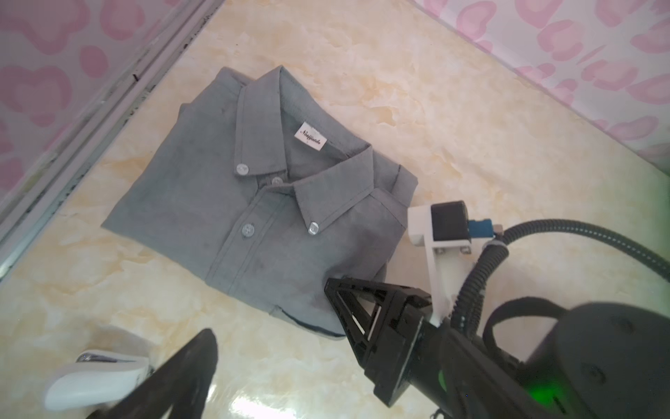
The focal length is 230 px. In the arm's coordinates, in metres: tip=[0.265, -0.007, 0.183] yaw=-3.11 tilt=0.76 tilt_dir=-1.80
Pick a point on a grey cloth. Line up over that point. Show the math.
Grey cloth: at (229, 223)
Spot straight below the gripper: (289, 304)
Offset right in the picture ≈ -0.064 m
Offset up in the picture ≈ 0.075 m
Picture right, in the arm's axes = (cos(yaw), sin(yaw)) = (cos(-3.11), sin(-3.11)) = (-1.000, -0.032)
Picture up, in the arm's axes = (-sin(yaw), cos(yaw)) = (0.032, -1.000)
Move = offset right × picture right + offset up × picture up = -0.064 × (-1.000, -0.032) + 0.075 × (0.032, -1.000) = (0.066, -0.073) m
Target = tip + move = (0.265, -0.007) + (0.066, -0.073) = (0.331, -0.080) m
Length of the move = √(0.066² + (-0.073)²) = 0.098 m
Lined up already (within 0.02 m)? 0.098 ≥ 0.02, so no
